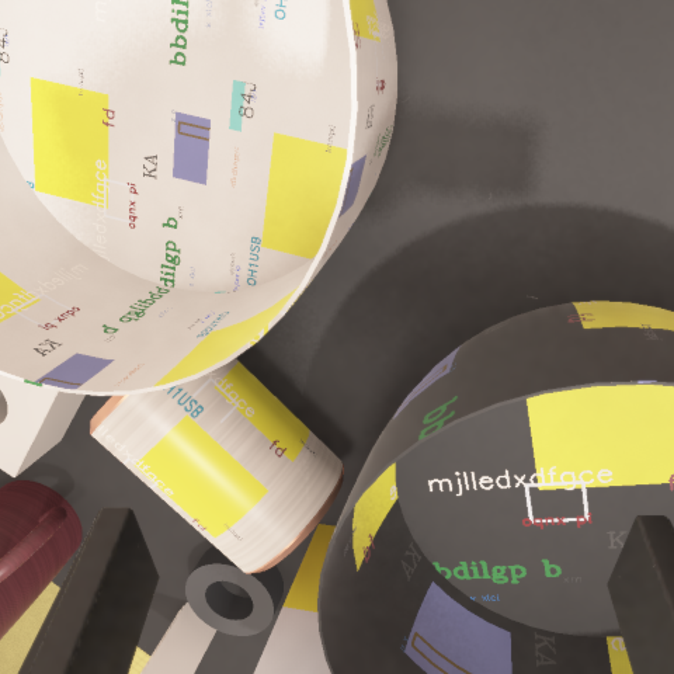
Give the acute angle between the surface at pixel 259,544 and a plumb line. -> 83 deg
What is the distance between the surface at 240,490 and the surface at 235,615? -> 158 mm
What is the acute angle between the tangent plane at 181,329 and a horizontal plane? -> 86 deg
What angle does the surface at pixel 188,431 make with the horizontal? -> 33 deg
